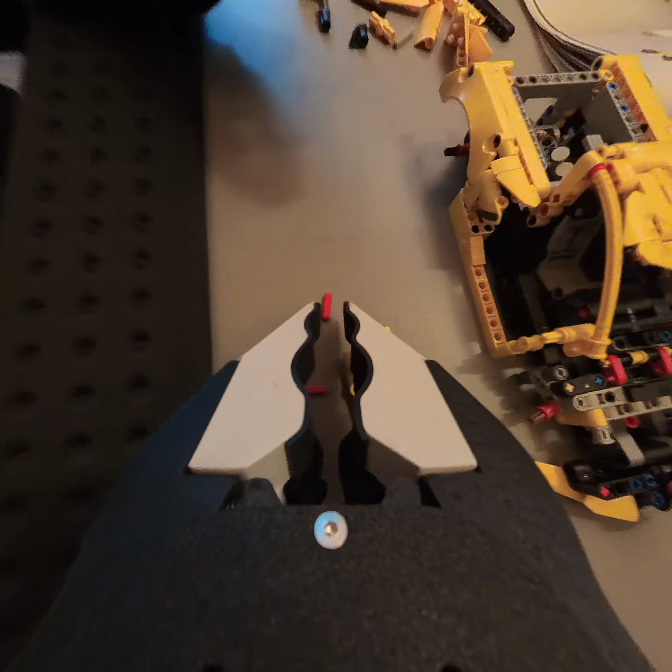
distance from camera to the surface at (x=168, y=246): 147 mm
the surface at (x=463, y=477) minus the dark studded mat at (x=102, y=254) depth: -79 mm
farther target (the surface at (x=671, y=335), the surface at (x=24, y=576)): The surface at (x=671, y=335)
